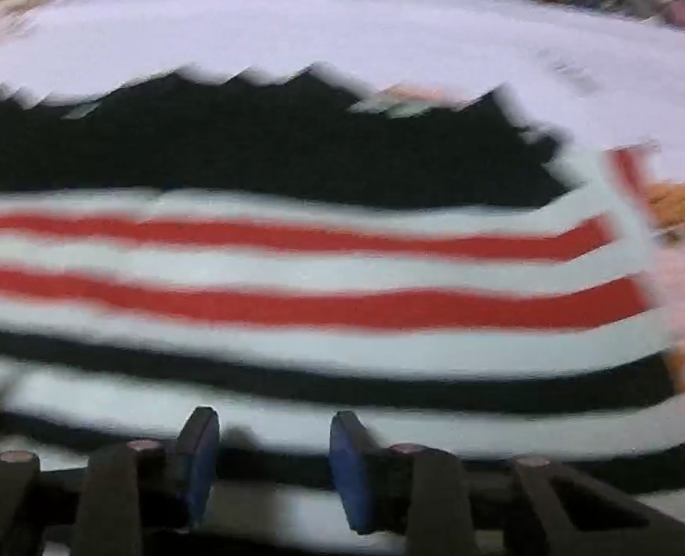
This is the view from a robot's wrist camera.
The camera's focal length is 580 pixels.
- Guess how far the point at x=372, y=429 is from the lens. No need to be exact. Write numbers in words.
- One hundred eighty-one millimetres
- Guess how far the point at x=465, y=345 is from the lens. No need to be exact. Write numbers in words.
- One hundred ninety-nine millimetres
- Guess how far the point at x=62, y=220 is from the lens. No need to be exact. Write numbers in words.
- Two hundred forty-six millimetres
